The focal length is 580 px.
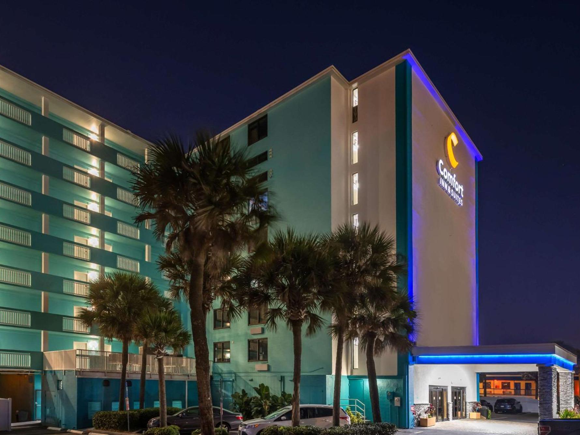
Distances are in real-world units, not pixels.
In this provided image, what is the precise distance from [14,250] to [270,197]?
1756 centimetres

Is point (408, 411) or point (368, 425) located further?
point (408, 411)

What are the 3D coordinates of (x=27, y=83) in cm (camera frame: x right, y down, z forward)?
(-1802, -920, 4001)

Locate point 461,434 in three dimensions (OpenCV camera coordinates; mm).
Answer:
(8671, 10996, 29073)

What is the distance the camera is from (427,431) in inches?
1198

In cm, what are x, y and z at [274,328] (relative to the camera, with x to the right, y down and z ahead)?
(-60, 448, 2336)

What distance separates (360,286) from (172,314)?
10551 millimetres

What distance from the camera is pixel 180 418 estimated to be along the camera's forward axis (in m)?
29.0

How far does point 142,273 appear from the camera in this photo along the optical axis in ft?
159

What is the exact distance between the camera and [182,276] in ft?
80.3

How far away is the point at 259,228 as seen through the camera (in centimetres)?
1991

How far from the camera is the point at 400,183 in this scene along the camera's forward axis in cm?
3598

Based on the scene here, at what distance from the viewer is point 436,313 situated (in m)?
39.3

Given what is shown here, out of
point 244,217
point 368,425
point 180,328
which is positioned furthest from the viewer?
point 180,328

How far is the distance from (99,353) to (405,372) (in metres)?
18.7

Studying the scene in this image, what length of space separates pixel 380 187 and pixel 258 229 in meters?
18.9

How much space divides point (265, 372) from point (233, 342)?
4409 millimetres

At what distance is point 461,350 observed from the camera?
3308 centimetres

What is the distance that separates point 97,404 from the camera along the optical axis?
33.1 meters

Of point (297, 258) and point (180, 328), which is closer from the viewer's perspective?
point (297, 258)

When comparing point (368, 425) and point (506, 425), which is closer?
point (368, 425)

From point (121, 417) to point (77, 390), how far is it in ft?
15.0

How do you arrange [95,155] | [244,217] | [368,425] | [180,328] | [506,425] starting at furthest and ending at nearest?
[95,155]
[506,425]
[180,328]
[368,425]
[244,217]
